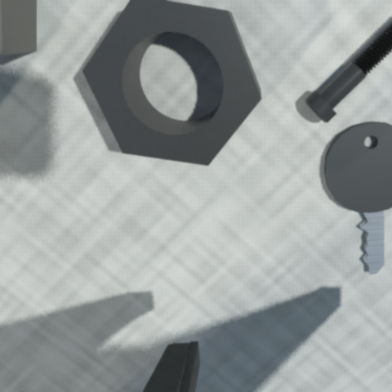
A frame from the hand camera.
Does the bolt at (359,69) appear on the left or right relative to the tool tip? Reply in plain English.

To bring the tool in line with the bolt at (359,69), nudge it right.

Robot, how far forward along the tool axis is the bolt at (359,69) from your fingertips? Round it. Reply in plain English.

The axial distance from the jaws to the bolt at (359,69) is 4 centimetres.

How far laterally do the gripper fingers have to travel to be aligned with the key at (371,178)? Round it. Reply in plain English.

The left/right gap between the gripper fingers and the key at (371,178) measures 2 centimetres to the right.

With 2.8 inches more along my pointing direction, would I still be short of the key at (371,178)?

no

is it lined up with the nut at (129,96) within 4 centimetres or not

no

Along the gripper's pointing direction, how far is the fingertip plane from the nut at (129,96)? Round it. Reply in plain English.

Along the gripper's pointing direction, the nut at (129,96) lies ahead of the fingertips by 3 centimetres.

